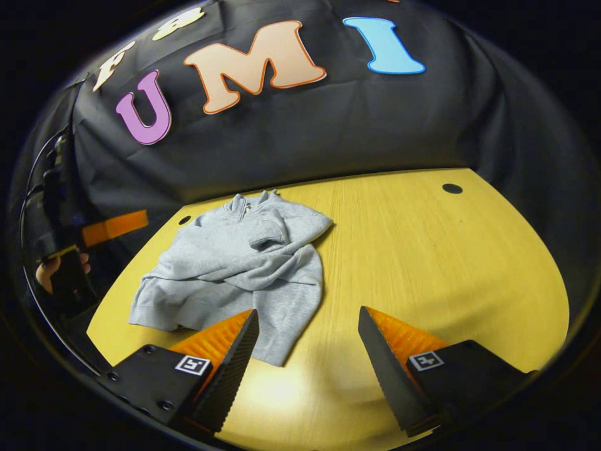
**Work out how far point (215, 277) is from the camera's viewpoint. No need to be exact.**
12 inches

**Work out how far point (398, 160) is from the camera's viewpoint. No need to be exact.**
20 inches

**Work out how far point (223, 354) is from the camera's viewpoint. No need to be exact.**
3 inches

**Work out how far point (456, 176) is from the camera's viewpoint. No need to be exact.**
17 inches

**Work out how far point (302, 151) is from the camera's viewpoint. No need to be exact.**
22 inches

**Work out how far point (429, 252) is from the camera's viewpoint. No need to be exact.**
11 inches

